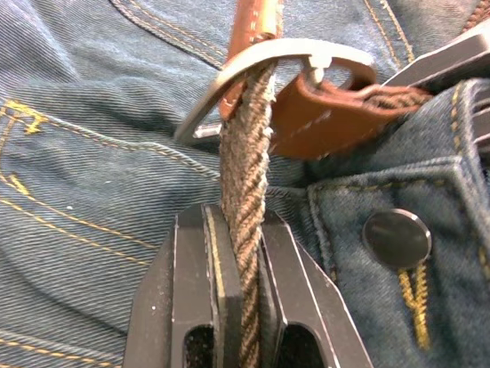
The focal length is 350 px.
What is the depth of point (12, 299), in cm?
9.5
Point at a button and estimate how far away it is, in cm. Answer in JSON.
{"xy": [397, 240], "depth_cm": 8.2}
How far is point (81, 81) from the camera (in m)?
0.131
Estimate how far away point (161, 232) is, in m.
0.105
